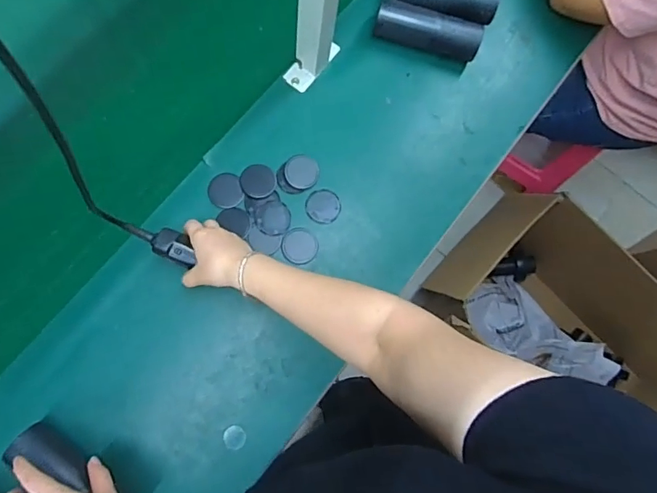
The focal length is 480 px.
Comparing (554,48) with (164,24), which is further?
(554,48)

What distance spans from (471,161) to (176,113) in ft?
1.49

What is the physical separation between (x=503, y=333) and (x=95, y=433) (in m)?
1.10

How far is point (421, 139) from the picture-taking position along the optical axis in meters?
0.74

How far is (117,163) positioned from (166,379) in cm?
30.9

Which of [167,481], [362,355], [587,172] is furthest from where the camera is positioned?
[587,172]

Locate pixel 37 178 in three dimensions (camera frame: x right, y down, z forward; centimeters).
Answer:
(-39.4, -9.2, 65.7)

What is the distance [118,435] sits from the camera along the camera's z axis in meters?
0.62

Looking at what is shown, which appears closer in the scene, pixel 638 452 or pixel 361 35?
pixel 638 452

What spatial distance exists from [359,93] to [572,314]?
3.617 ft

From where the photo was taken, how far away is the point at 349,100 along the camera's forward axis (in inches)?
29.08

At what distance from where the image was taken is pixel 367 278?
695mm

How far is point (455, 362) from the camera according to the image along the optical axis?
34.3 cm

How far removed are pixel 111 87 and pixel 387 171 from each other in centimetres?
42.0

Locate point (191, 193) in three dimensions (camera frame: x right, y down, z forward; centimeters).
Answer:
(-19.3, -7.4, 68.2)

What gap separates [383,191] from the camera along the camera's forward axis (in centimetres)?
71.8

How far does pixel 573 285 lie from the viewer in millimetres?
1421

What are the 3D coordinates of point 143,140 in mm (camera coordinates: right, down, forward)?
(-273, -157, 714)

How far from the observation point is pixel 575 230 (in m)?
1.27

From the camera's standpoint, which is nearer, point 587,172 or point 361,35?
point 361,35

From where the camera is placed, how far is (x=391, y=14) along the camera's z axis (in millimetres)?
715

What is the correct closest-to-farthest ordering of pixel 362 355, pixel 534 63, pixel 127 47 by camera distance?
pixel 362 355
pixel 127 47
pixel 534 63

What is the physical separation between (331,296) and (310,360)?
0.782 feet
